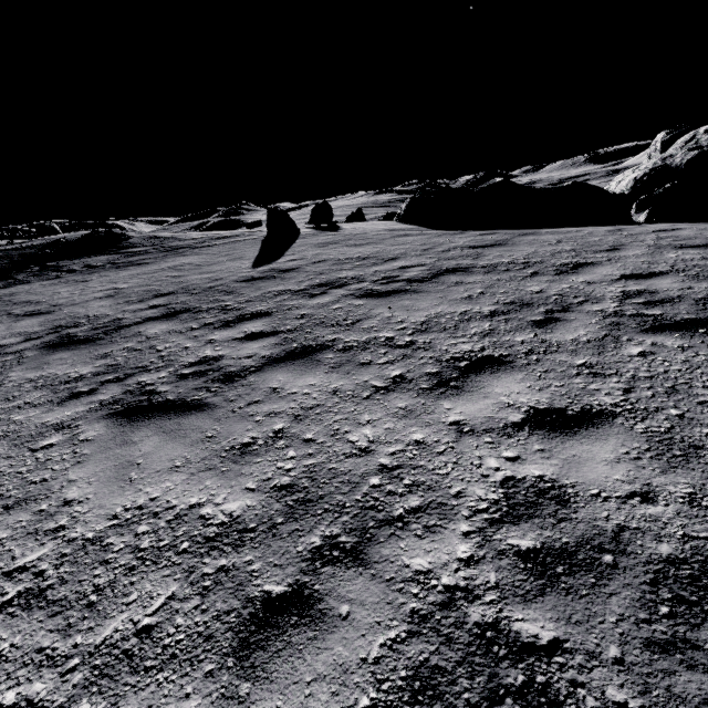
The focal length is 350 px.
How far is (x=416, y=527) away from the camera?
2055 millimetres

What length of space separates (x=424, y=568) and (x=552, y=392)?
6.43 ft

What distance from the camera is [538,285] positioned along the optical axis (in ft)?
18.3

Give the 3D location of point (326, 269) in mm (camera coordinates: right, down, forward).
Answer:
(-682, -2131, 8914)

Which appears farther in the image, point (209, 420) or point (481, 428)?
point (209, 420)

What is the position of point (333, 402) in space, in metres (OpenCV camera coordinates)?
(-0.20, 0.46, 3.40)

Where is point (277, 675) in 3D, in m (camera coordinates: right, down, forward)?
(-0.33, 1.38, 1.52)

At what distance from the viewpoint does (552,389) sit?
3062 millimetres

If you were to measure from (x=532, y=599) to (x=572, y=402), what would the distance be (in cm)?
173

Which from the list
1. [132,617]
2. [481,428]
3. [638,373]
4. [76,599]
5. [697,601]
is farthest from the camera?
[638,373]

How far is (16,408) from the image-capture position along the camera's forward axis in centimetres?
432

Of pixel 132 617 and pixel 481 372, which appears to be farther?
pixel 481 372

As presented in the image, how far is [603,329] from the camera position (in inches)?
155

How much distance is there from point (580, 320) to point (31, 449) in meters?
6.03

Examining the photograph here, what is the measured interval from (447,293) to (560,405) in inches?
131

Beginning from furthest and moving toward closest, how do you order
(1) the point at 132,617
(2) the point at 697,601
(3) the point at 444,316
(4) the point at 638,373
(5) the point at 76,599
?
(3) the point at 444,316 > (4) the point at 638,373 > (5) the point at 76,599 > (1) the point at 132,617 > (2) the point at 697,601

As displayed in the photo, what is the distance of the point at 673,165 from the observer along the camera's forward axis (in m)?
15.7

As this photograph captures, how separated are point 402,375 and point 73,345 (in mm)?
6074

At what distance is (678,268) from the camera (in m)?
5.38

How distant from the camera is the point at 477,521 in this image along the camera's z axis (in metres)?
2.03

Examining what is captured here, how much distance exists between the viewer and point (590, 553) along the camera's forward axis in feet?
5.83

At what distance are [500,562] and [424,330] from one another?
3.17m

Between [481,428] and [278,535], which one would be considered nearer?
[278,535]
